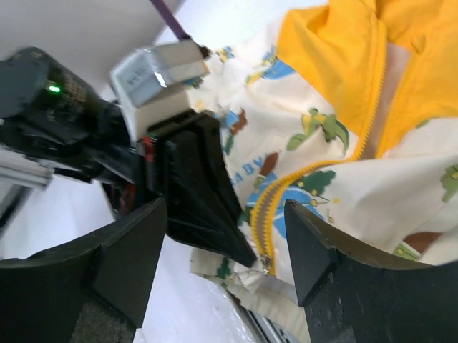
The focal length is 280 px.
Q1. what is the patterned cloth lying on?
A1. a white surface

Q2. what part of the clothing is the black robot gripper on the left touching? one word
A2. zipper

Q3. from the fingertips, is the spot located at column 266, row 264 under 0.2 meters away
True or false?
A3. true

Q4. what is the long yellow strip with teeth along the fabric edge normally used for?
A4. fastening clothes closed

